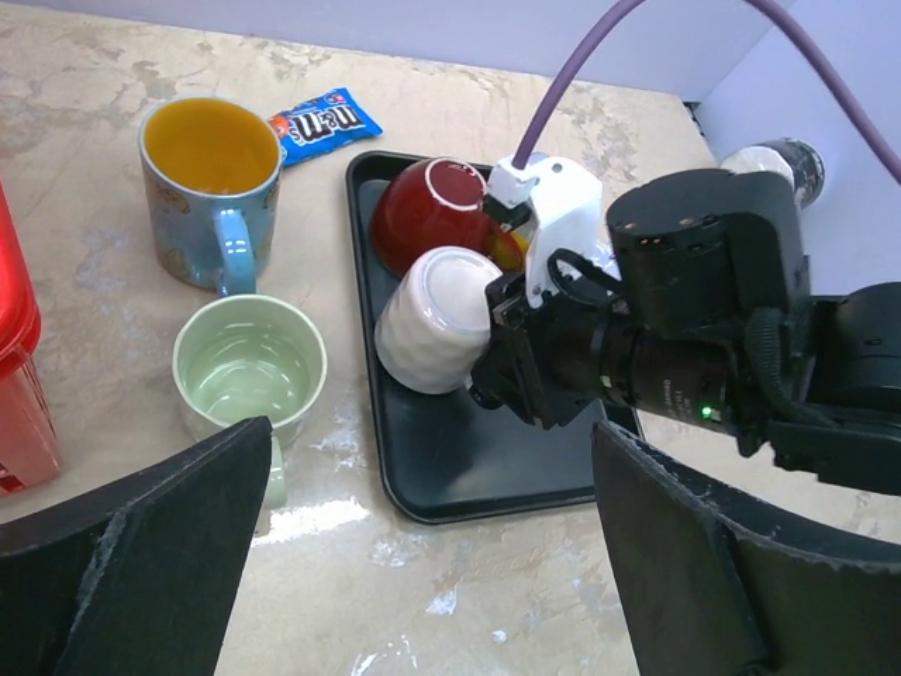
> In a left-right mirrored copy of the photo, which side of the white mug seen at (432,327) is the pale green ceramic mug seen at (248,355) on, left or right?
right
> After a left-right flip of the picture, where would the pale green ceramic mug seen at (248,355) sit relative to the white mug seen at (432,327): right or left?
right
